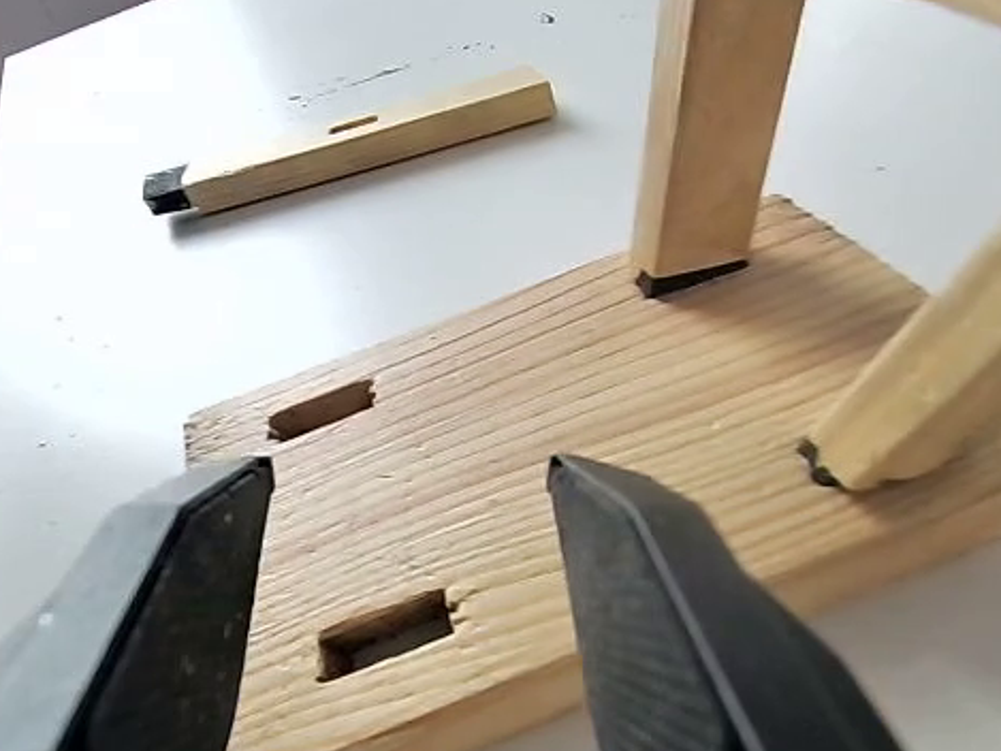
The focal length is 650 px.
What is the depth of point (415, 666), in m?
0.145
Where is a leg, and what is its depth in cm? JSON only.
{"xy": [733, 5], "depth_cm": 15.8}
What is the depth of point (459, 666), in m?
0.143
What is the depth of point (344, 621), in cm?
15.6
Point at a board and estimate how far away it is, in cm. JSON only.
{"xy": [410, 549], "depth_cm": 16.6}
